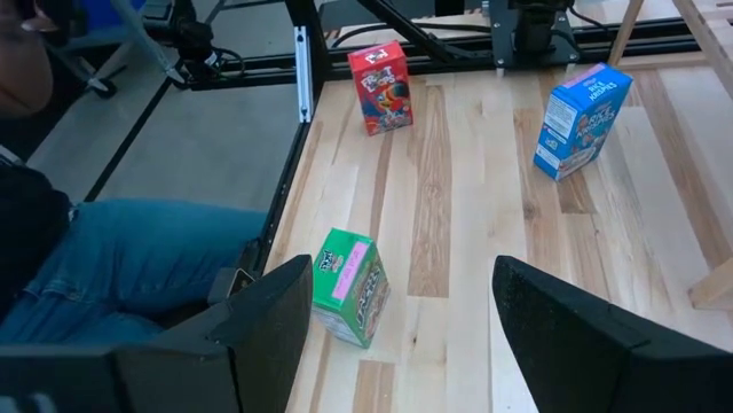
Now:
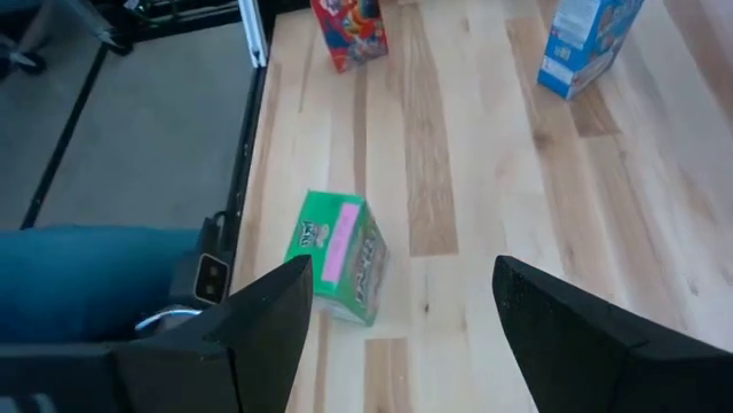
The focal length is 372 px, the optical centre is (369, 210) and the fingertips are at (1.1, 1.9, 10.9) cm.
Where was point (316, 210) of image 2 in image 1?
[336, 243]
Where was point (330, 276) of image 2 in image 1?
[338, 295]
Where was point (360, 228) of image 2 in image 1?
[367, 262]
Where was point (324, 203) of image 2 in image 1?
[343, 239]
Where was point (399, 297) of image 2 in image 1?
[392, 328]
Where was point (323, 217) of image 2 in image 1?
[340, 249]
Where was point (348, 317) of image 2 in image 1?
[348, 336]
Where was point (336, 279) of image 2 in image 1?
[343, 297]
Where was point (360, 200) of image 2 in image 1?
[370, 240]
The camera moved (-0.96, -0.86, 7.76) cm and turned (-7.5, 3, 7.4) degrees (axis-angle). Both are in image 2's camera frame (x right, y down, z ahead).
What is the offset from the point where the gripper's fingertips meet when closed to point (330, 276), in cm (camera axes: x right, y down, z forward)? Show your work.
Match in image 1: (338, 295)
Lens distortion: small
Corrected for the turn = (338, 295) rotated by (7.5, -3, -7.4) degrees = (327, 250)
Disparity in y = 250 − 276 = -26 px
Pixels from centre = 250 − 210 = 40 px
Depth = (focal length × move down − pixels from centre × move ahead) ÷ disparity = (372 × (-0.86) − 40 × 7.76) ÷ (-26) = (-319.92 − 310.4) ÷ (-26) = -630.32 ÷ (-26) = 24.2 cm
Right of the camera = (x − centre x) × depth ÷ focal length = (330 − 369) × 24.2 ÷ 372 = -2.5 cm
Down from the camera = (y − centre y) × depth ÷ focal length = (276 − 210) × 24.2 ÷ 372 = 4.3 cm
Offset = (right, down, depth) − fingertips = (-2.5, 4.3, 24.2) − (1.1, 1.9, 10.9) = (-3.6, 2.4, 13.3) cm
Between the fingers? no
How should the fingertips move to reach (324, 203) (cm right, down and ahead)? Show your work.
Match in image 1: (343, 239)
Lens distortion: small
Corrected for the turn = (343, 239) rotated by (7.5, -3, -7.4) degrees = (324, 195)
Disparity in y = 195 − 203 = -8 px, too small to triangulate
Depth ≈ 26.4 cm
Right of the camera = (x − centre x) × depth ÷ focal length = (324 − 369) × 26.4 ÷ 372 = -3.2 cm
Down from the camera = (y − centre y) × depth ÷ focal length = (203 − 210) × 26.4 ÷ 372 = -0.5 cm
Offset = (right, down, depth) − fingertips = (-3.2, -0.5, 26.4) − (1.1, 1.9, 10.9) = (-4.3, -2.4, 15.5) cm
Between the fingers? no
